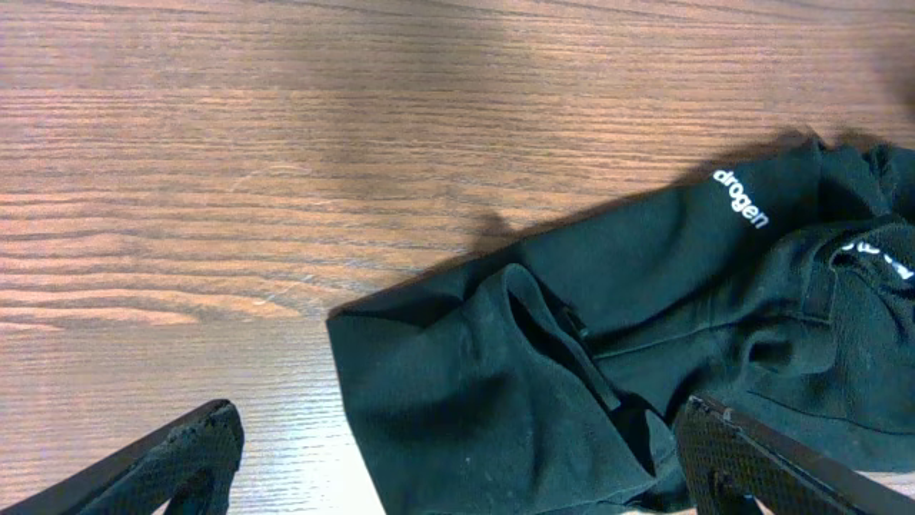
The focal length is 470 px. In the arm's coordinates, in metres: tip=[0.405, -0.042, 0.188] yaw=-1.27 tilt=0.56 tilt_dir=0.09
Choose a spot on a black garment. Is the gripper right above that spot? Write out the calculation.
Black garment: at (725, 291)
Spot straight below the gripper: (420, 343)
Error right in the picture ≈ 0.183 m
Error up in the picture ≈ 0.031 m
Picture right, in the arm's axes = (cos(yaw), sin(yaw)) = (cos(-1.27), sin(-1.27)) = (0.296, -0.955)
Picture up, in the arm's axes = (-sin(yaw), cos(yaw)) = (0.955, 0.296)
Move = error right × picture right + error up × picture up = 0.183 × (0.296, -0.955) + 0.031 × (0.955, 0.296) = (0.084, -0.166) m
Goal = tip + move = (0.405, -0.042) + (0.084, -0.166) = (0.489, -0.208) m
Length of the move = √(0.084² + (-0.166)²) = 0.186 m
Lined up (within 0.02 m)? 0.186 ≥ 0.02, so no
